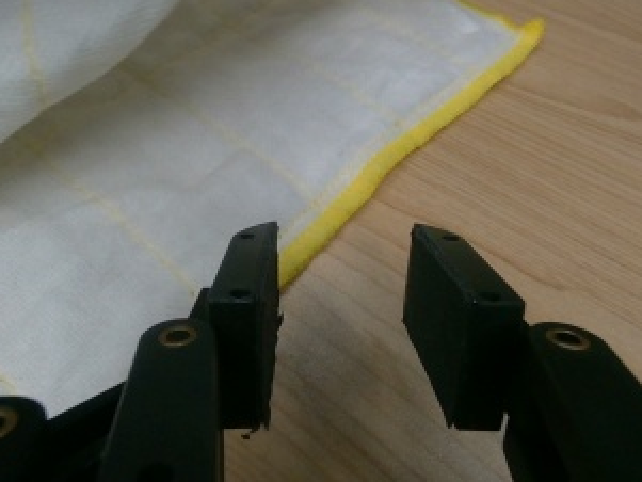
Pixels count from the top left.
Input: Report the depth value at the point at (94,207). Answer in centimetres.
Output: 13.3
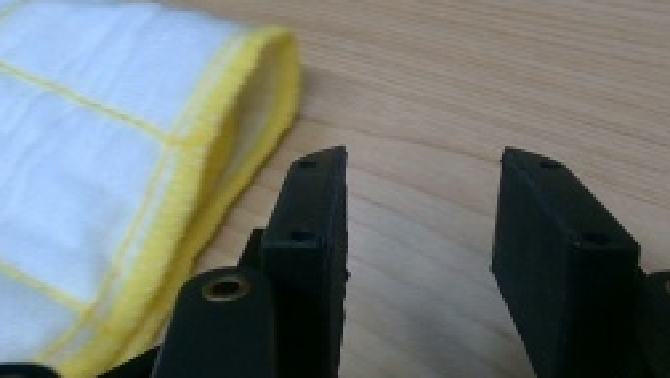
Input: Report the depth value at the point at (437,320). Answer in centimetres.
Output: 12.7
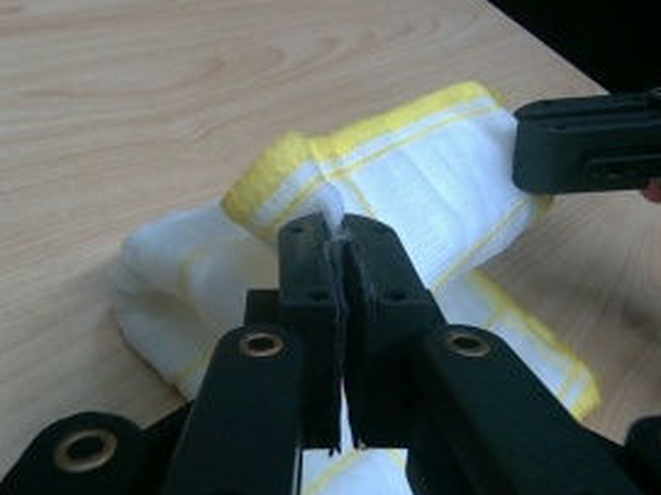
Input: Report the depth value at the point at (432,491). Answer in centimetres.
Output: 7.4
